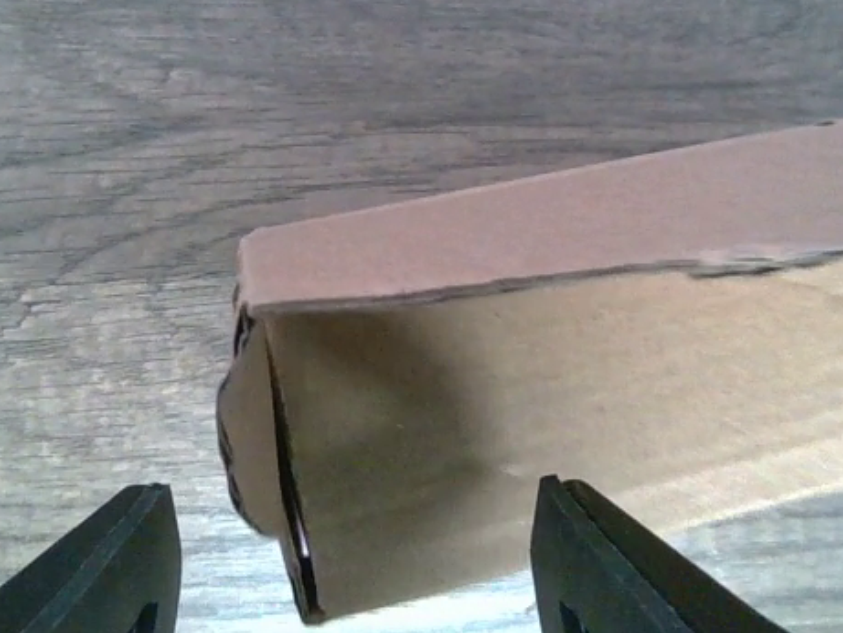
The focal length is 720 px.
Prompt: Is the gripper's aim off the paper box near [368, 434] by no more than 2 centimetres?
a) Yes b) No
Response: a)

